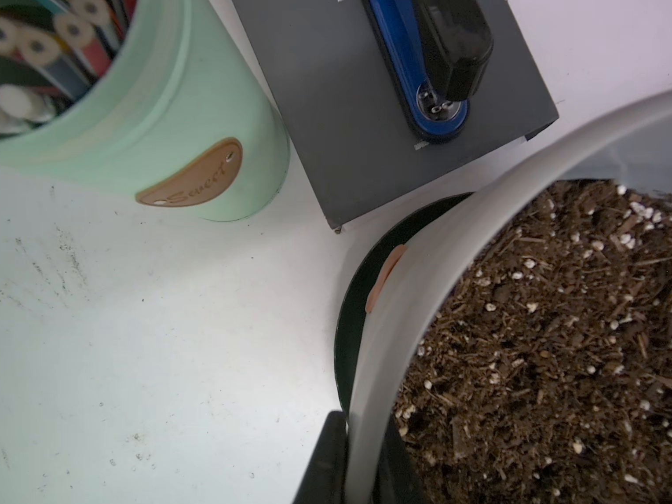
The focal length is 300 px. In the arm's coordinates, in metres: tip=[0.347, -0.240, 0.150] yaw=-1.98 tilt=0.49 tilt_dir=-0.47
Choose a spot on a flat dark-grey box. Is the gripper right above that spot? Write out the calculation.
Flat dark-grey box: at (332, 133)
Where the gripper would land: (361, 425)
Gap right in the image: about -0.016 m
Gap up in the image: about 0.130 m
Image right, in the arm's axes = (cos(yaw), sin(yaw)) = (cos(-1.98), sin(-1.98)) = (-0.398, -0.917)
Image up, in the arm's axes = (-sin(yaw), cos(yaw)) = (0.917, -0.398)
Move = gap right * image right + gap up * image up = -0.016 * (-0.398, -0.917) + 0.130 * (0.917, -0.398) = (0.126, -0.037) m
Target = tip + move = (0.347, -0.240) + (0.126, -0.037) = (0.473, -0.277) m
Distance to move = sqrt(0.126^2 + (-0.037)^2) = 0.131 m
Lined up (within 0.02 m)? 0.131 >= 0.02, so no
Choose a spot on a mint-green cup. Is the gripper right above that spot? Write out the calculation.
Mint-green cup: at (164, 110)
Where the gripper would land: (361, 425)
Gap right in the image: about -0.070 m
Gap up in the image: about 0.099 m
Image right, in the arm's axes = (cos(yaw), sin(yaw)) = (cos(-1.98), sin(-1.98)) = (-0.398, -0.917)
Image up, in the arm's axes = (-sin(yaw), cos(yaw)) = (0.917, -0.398)
Move = gap right * image right + gap up * image up = -0.070 * (-0.398, -0.917) + 0.099 * (0.917, -0.398) = (0.119, 0.025) m
Target = tip + move = (0.347, -0.240) + (0.119, 0.025) = (0.466, -0.215) m
Distance to move = sqrt(0.119^2 + 0.025^2) = 0.122 m
Lined up (within 0.02 m)? 0.122 >= 0.02, so no
